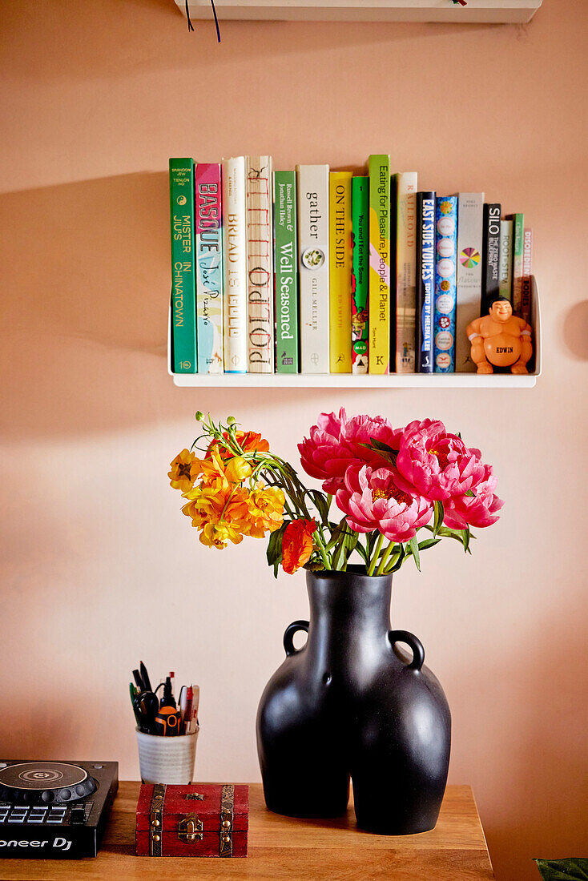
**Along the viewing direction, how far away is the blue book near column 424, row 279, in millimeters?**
about 1402 millimeters

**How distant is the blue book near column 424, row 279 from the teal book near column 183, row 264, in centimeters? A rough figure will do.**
about 30 centimeters

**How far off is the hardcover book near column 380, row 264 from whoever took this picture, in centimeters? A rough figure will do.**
about 141 centimeters

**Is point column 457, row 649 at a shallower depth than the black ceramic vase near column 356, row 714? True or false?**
false

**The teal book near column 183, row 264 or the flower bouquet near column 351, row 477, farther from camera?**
the teal book

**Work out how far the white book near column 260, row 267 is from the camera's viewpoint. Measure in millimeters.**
about 1412 millimeters

